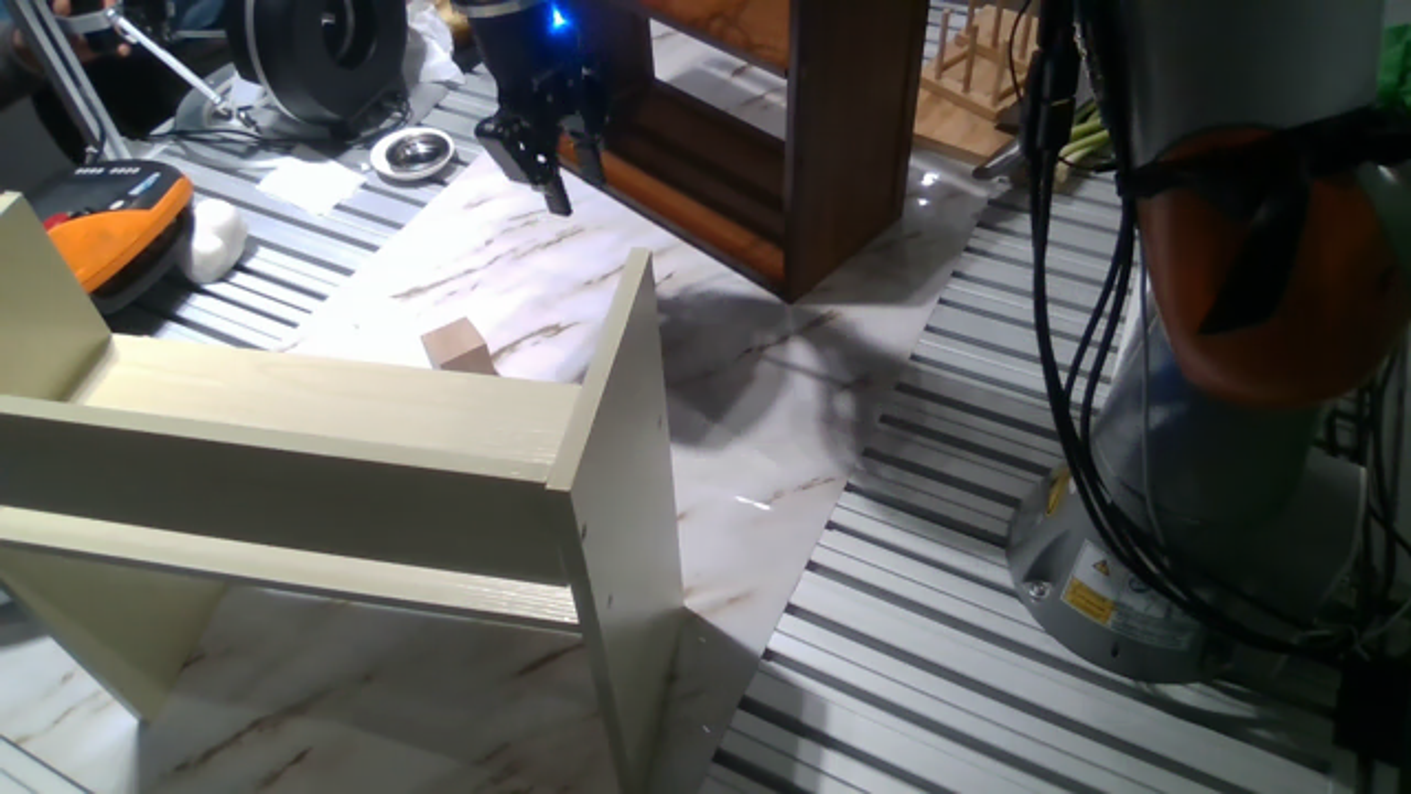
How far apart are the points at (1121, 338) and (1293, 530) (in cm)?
16.8
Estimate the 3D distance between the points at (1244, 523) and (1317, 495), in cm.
5.6
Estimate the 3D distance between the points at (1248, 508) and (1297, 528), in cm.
5.1
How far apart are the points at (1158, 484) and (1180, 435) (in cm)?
3.5
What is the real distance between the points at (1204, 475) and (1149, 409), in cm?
5.5
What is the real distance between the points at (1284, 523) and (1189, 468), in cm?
7.3
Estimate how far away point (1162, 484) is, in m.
0.669
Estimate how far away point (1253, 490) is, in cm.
65.3
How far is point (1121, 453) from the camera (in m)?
0.688
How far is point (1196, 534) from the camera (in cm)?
67.2
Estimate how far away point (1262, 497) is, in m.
0.653
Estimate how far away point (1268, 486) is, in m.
0.653
